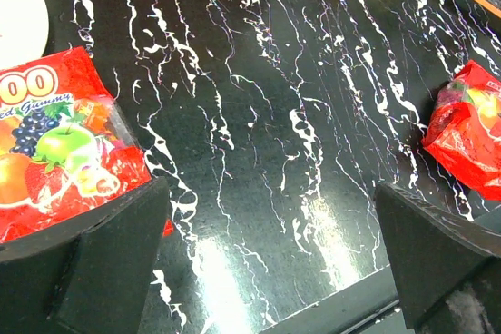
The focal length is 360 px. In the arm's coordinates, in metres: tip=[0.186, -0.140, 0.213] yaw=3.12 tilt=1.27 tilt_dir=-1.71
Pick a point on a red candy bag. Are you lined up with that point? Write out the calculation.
Red candy bag: at (484, 137)
Where the gripper would land if lowered straight down: (197, 239)
Offset right in the image ≈ 0.331 m
Offset up in the image ≈ 0.133 m
Image right, in the arm's axes = (cos(yaw), sin(yaw)) = (cos(3.12), sin(3.12)) = (-1.000, 0.022)
Image up, in the arm's axes = (-sin(yaw), cos(yaw)) = (-0.022, -1.000)
Move = offset right × image right + offset up × image up = 0.331 × (-1.000, 0.022) + 0.133 × (-0.022, -1.000) = (-0.334, -0.126) m
New position = tip + move = (0.186, -0.140) + (-0.334, -0.126) = (-0.148, -0.266) m
Length of the move = √((-0.334)² + (-0.126)²) = 0.357 m
Lined up (within 0.02 m)? 0.357 ≥ 0.02, so no
